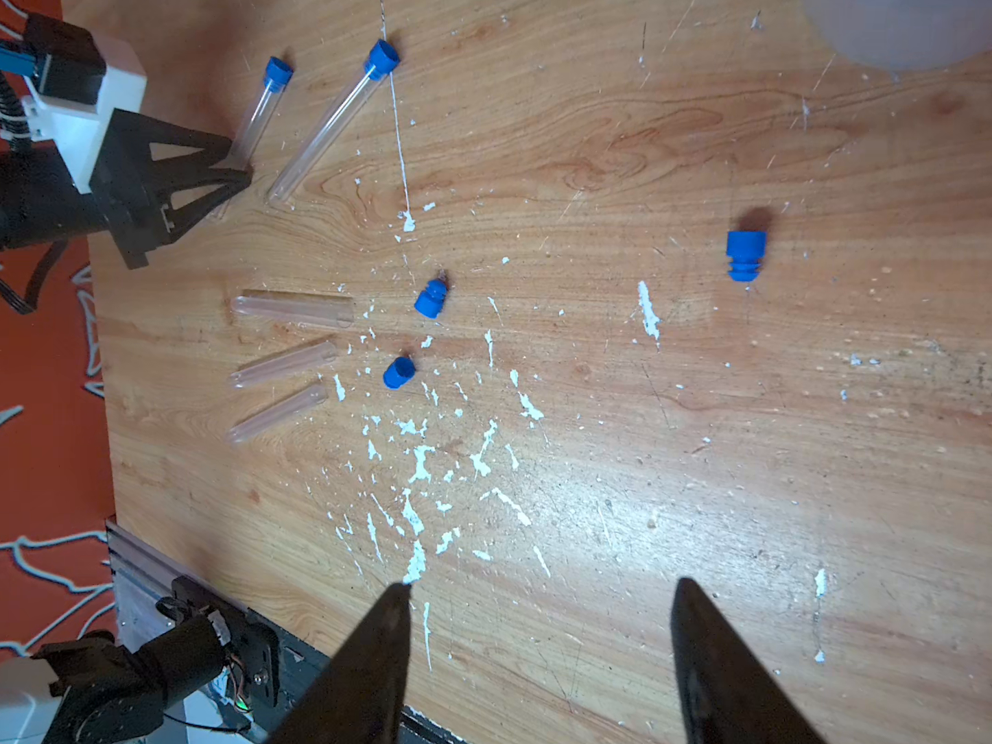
[request] Viewing this photo on a small screen that starts at the top and scrolls down, which of the blue stopper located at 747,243 or the stoppered test tube located at 381,60 comes into view first? Answer in JSON.
[reply] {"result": "the stoppered test tube"}
[request] Numbering the items starting from the image's left edge, which gets number 1, the blue stopper or the stoppered test tube located at 381,60? Answer in JSON.
[reply] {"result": "the stoppered test tube"}
[request] From the camera's view, if a tape measure were pulled out from the gripper to reach the blue stopper, which way would it extend, left or right? Answer in JSON.
[reply] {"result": "right"}
[request] First claim: the blue stopper is not nearer the camera than the stoppered test tube located at 381,60. Second claim: the stoppered test tube located at 381,60 is not nearer the camera than the blue stopper. Which is mistaken, the second claim or the first claim? Answer in JSON.
[reply] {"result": "the first claim"}
[request] Which direction, right or left, do you sweep the stoppered test tube located at 381,60 to get it farther from the gripper, as the camera sees it? Answer in JSON.
[reply] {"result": "left"}
[request] Seen from the camera, to align the gripper with the bare tube located at 313,395, should I move the gripper right or left? Answer in JSON.
[reply] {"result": "left"}
